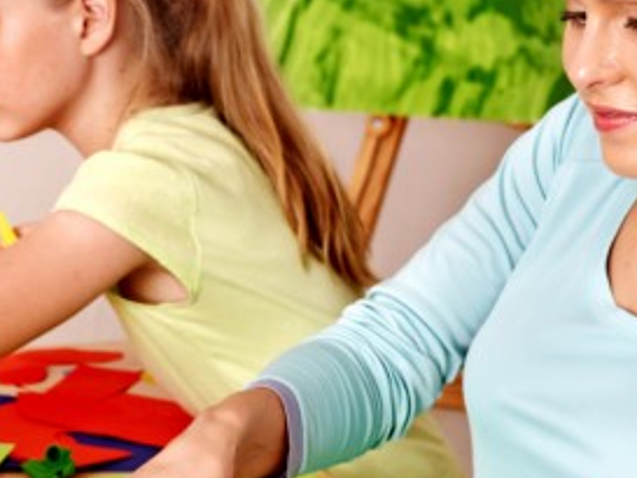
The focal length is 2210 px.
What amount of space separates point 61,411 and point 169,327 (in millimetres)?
137

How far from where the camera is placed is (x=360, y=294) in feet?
6.93

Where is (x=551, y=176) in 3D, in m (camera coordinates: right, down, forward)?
(0.19, -0.05, 1.79)

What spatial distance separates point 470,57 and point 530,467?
58.6 inches

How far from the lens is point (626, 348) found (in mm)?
1637

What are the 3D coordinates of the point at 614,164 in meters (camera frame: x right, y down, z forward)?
(0.21, -0.05, 1.58)

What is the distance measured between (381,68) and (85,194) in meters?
1.36

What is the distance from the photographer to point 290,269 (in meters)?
2.01

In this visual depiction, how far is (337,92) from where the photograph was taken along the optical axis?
3239 millimetres

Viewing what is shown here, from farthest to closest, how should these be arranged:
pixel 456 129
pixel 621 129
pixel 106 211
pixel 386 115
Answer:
pixel 456 129 → pixel 386 115 → pixel 106 211 → pixel 621 129

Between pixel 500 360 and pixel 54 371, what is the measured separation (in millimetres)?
526

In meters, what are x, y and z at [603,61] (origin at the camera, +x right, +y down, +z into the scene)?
(0.20, -0.12, 1.57)

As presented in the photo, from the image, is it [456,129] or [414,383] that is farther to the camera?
[456,129]

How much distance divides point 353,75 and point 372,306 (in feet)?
4.82

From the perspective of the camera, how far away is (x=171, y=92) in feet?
6.76

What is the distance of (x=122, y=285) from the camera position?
1997 mm

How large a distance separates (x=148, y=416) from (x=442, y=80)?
134 cm

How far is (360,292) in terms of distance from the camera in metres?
2.11

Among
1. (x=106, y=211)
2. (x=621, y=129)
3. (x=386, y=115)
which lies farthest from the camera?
(x=386, y=115)

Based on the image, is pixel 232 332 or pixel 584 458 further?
pixel 232 332

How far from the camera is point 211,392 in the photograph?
1970mm

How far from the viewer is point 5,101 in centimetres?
202

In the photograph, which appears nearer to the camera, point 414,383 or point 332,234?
point 414,383
